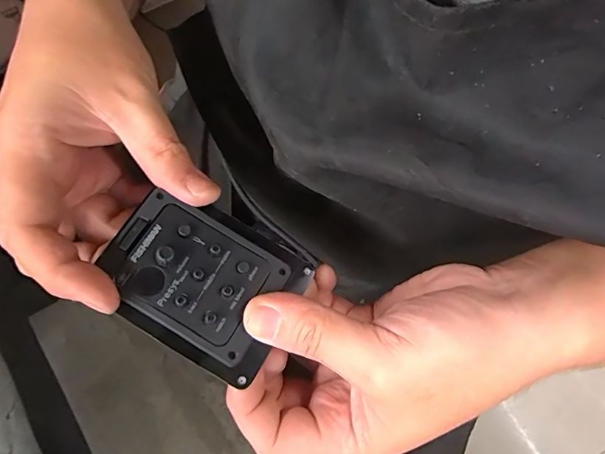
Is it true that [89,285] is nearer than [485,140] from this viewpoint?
Yes

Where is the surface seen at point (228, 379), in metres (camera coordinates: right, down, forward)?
(-0.034, 0.070, 0.196)

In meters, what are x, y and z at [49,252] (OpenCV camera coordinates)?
(-0.106, 0.011, 0.177)

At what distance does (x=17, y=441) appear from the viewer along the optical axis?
0.817 ft

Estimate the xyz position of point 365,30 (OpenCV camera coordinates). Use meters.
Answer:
(0.031, -0.095, 0.206)

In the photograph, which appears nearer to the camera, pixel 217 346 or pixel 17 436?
pixel 217 346

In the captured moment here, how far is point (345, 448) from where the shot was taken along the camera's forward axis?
0.646 feet

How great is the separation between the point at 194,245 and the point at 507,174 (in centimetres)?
15.0

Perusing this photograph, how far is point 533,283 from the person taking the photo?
0.677 feet

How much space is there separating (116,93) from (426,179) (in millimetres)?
152

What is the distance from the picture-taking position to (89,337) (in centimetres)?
97.4

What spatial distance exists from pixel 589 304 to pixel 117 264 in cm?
21.8

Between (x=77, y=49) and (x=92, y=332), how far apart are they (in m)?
0.929

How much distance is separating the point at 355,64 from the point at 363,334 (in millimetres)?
131

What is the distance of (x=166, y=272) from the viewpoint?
199mm

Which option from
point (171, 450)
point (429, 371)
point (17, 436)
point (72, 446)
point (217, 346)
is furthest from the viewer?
point (171, 450)

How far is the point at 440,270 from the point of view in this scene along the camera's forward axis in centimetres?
23.0

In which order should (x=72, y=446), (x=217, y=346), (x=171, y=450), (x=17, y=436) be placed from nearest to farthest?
(x=217, y=346), (x=17, y=436), (x=72, y=446), (x=171, y=450)

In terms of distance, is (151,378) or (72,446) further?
(151,378)

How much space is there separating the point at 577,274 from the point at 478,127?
0.090 metres

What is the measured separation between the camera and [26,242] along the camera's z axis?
174 mm

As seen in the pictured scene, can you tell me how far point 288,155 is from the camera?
21.7 cm

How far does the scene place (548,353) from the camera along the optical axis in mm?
186
